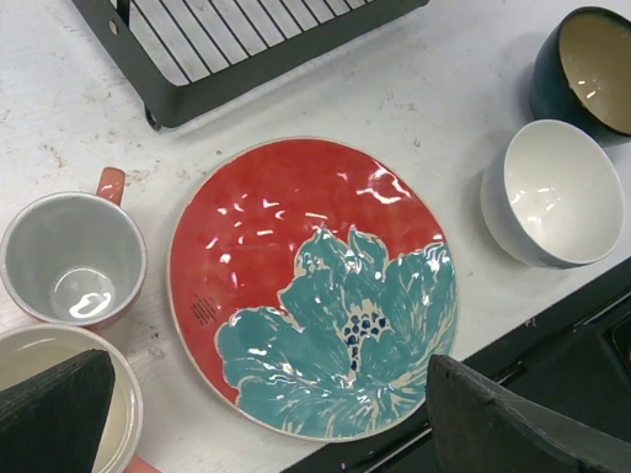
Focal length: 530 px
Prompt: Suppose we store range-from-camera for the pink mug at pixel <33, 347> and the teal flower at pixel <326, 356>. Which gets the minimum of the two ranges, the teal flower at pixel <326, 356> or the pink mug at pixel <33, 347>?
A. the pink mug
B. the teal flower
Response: A.

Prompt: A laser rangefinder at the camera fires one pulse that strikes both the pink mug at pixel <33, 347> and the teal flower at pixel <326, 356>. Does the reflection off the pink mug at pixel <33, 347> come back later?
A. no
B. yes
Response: A.

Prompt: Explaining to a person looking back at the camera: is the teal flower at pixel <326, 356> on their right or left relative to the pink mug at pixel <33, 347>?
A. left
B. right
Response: A.

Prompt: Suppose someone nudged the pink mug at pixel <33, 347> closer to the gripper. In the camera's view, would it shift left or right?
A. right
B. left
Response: A.

